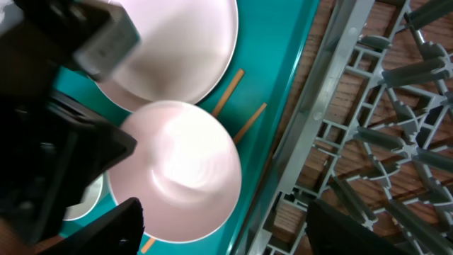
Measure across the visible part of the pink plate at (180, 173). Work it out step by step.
Physical span ≈ 12.4 cm
Edge pixels: (156, 239), (197, 106)
Apparent span = sqrt((197 - 156)^2 + (239 - 106)^2) = 139 px
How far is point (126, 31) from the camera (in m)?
0.142
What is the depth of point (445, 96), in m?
0.194
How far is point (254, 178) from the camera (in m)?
0.241
